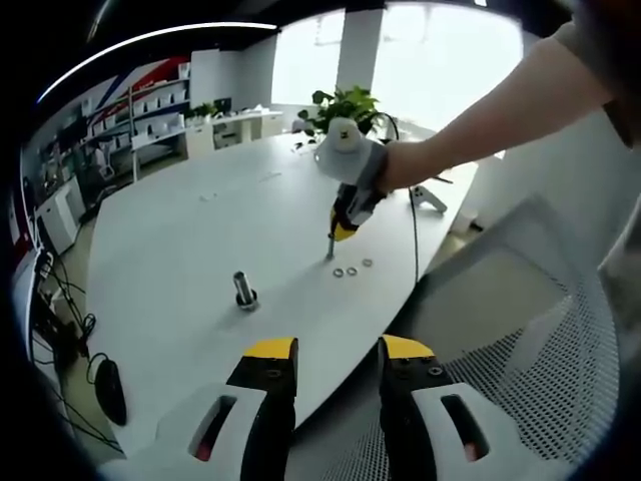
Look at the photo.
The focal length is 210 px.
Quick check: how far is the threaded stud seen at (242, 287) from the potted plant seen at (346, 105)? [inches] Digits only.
36.8
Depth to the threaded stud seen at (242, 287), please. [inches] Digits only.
10.8
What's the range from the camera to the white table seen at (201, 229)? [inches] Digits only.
17.2
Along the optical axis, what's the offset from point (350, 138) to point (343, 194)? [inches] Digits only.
4.9
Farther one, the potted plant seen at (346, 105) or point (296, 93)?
point (296, 93)
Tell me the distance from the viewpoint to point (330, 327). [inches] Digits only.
11.7
